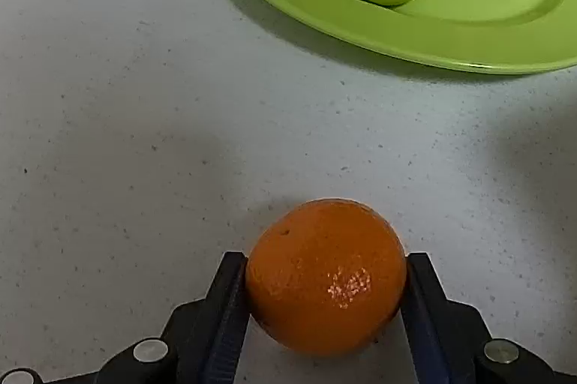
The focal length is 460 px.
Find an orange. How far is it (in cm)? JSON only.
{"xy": [327, 277], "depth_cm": 9.7}
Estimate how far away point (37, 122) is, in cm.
16.0
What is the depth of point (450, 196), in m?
0.151
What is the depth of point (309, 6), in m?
0.171
